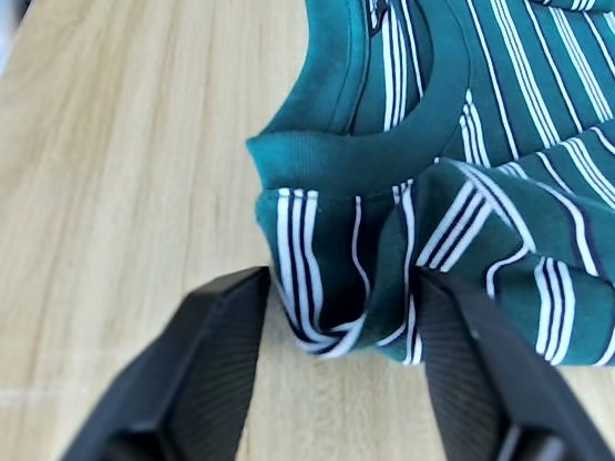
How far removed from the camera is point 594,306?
95 mm

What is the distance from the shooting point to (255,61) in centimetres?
14.2

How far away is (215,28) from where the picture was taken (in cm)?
15.0

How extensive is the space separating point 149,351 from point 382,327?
0.06 meters

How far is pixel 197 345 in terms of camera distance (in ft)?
0.20

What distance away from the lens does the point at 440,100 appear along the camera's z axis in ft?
0.45

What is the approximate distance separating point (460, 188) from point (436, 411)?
0.201 feet

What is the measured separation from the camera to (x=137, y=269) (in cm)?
10.4

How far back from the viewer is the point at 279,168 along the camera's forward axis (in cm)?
10.8

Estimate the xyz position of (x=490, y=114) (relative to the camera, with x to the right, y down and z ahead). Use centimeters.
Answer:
(7.6, -4.8, 14.3)

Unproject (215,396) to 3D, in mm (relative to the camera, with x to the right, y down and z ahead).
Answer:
(-18, 32, 63)

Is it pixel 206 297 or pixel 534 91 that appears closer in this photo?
pixel 206 297

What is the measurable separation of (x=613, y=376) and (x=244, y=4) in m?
0.20

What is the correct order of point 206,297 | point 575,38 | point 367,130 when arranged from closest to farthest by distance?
1. point 206,297
2. point 367,130
3. point 575,38

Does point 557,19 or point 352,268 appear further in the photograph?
point 557,19

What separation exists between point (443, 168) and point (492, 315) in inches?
2.01

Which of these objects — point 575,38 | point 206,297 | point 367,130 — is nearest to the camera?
point 206,297

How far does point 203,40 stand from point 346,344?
0.446ft

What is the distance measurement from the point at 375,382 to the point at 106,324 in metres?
0.08

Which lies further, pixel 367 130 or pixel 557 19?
pixel 557 19

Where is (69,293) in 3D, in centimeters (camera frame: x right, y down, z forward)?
(-6.9, 1.8, 9.8)

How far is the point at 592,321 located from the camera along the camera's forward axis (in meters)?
0.09

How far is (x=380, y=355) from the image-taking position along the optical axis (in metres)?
0.10
